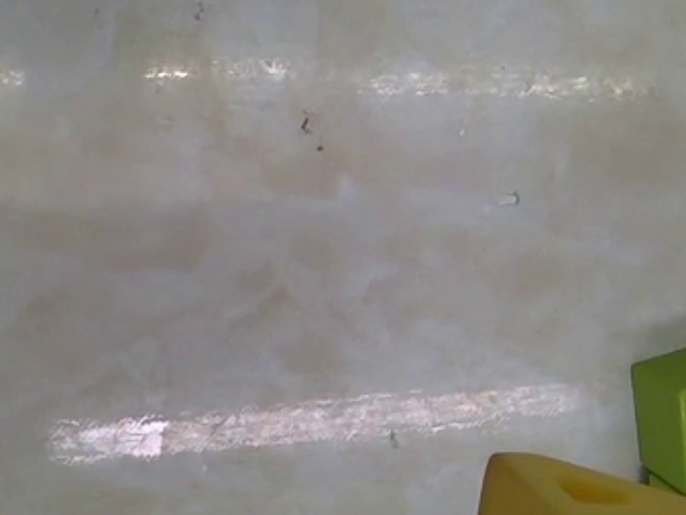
Q: distance between the spot at (149, 39) and the spot at (634, 29) in centimetres? Tell me briefly.

Just about 12.4 cm.

What's the distance from my viewpoint to the spot at (381, 194) in centimetres? Answer in a sentence.

It's about 20.2 cm away.

What's the range from the camera to the spot at (444, 3) in centimetres? Answer in a sentence.

Its depth is about 19.5 cm.

Which one is closer to the lens, the spot at (359, 428) or the spot at (149, 39), in this image? Tell me briefly.

The spot at (149, 39), I think.

So how far is the spot at (359, 428) from the spot at (444, 3) in centimetres? Tell me briefly.

About 11.0 cm, straight-line.

